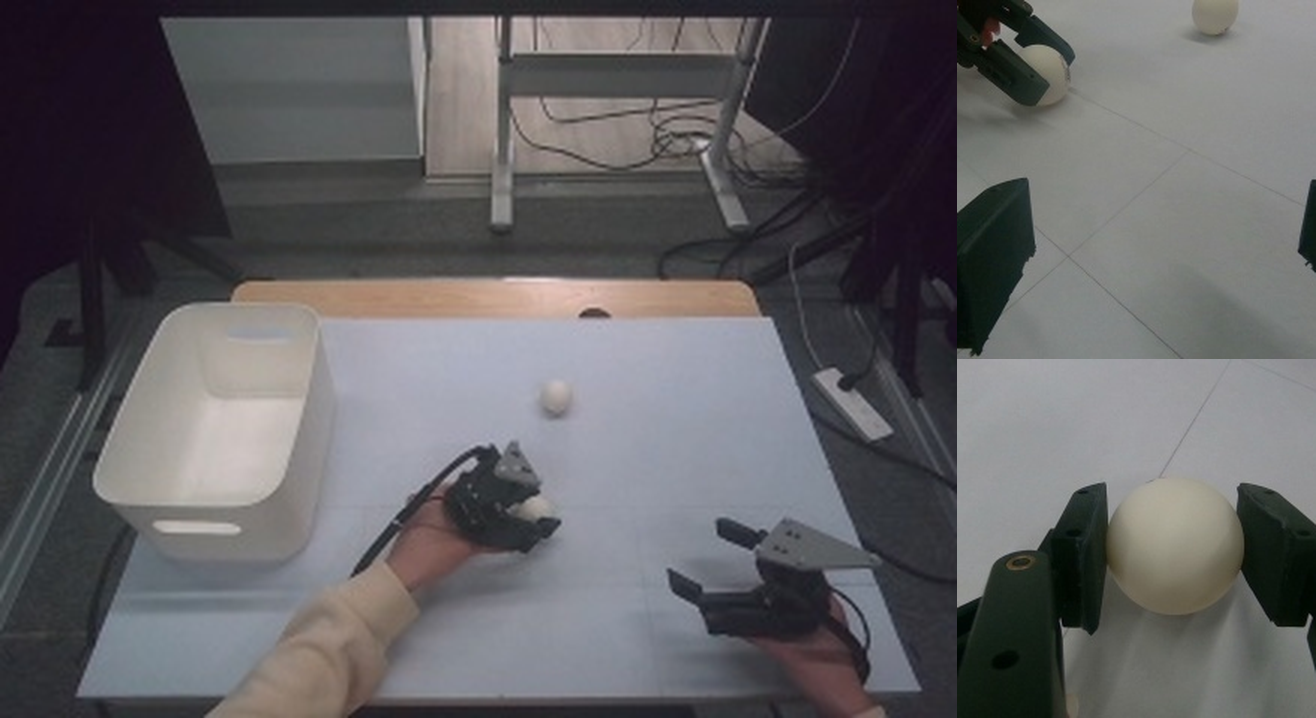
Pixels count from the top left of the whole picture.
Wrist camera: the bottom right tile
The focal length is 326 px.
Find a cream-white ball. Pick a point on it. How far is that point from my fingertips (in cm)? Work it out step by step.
Where the fingertips would meet: pixel (1165, 524), depth ≈ 10.8 cm
Cream-white ball: pixel (1175, 545), depth ≈ 8.4 cm
Ahead = object depth − fingertip depth = 8.4 − 10.8 = -2.4 cm
Right of the fingertips ≈ 0.2 cm
Down from the fingertips ≈ 0.6 cm
Distance = √(ahead² + right² + down²) = √((-2.4)² + 0.2² + 0.6²) = 2.5 cm
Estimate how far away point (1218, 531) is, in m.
0.087
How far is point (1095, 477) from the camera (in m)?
0.126
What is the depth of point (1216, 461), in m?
0.134
